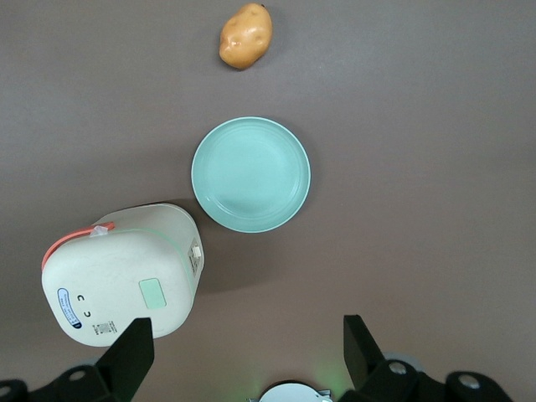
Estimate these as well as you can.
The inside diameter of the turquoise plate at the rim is 19 cm.
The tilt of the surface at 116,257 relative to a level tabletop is 14°.
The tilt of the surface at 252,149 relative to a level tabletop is 1°.
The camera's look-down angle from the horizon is 73°.
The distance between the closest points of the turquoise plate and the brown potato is 7 cm.
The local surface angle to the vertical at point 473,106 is 90°.
